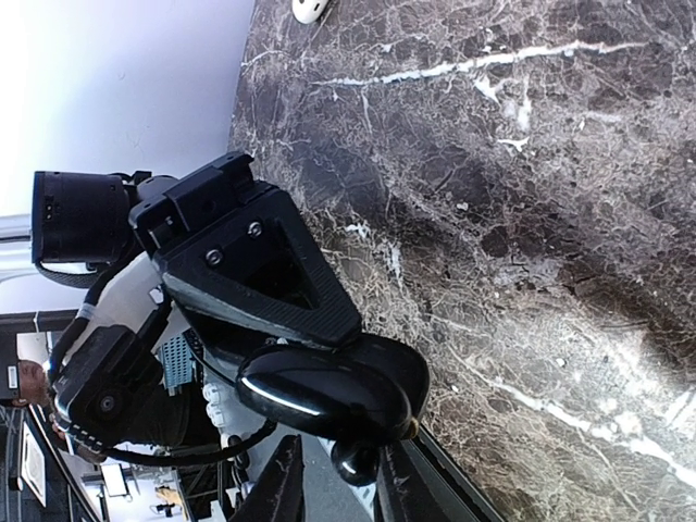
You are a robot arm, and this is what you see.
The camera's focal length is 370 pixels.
<question>distance from camera to the surface at (22, 174)? Reply in plain English.</question>
<answer>The camera is 44.7 centimetres from the surface at (22, 174).</answer>
<question>I want to know how far the surface at (646, 243) is from the surface at (517, 330). Reply in plain English.</question>
<answer>Close to 7.7 centimetres.</answer>
<question>How far is it from the surface at (22, 174) over to the surface at (138, 47)? Reply in plain English.</question>
<answer>Close to 28.1 centimetres.</answer>
<question>What's the depth to the surface at (120, 203)? Reply in plain English.</question>
<answer>That's 19.9 centimetres.</answer>
<question>How far off is the surface at (517, 330) from whoever took this picture? Reply in plain English.</question>
<answer>It's about 16.7 centimetres away.</answer>
<question>How far away does the surface at (433, 268) sit from the point where this was shot? Reply in plain English.</question>
<answer>Depth: 21.5 centimetres.</answer>
